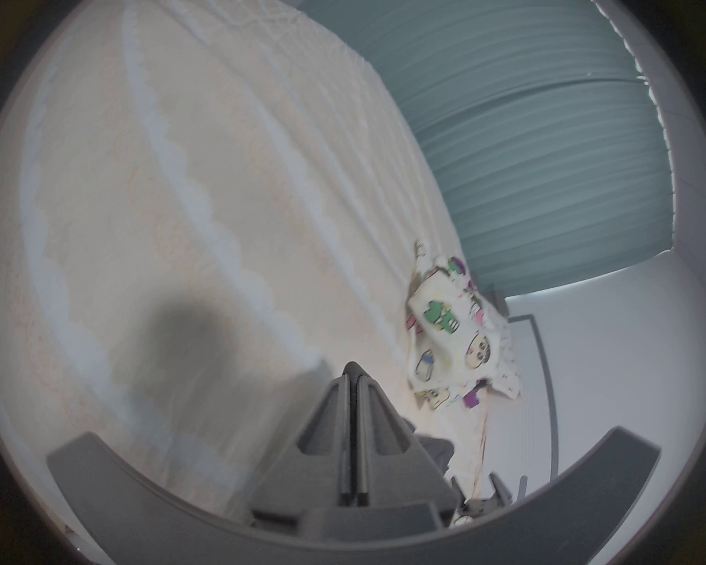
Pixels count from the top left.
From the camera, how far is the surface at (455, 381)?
~18.6 centimetres

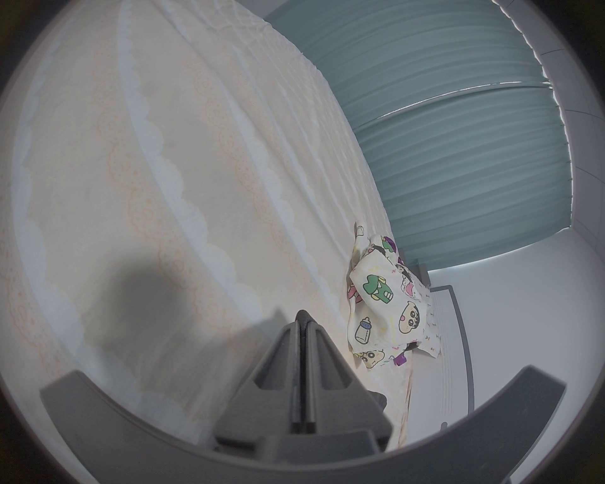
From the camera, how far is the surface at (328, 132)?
~35.3 centimetres

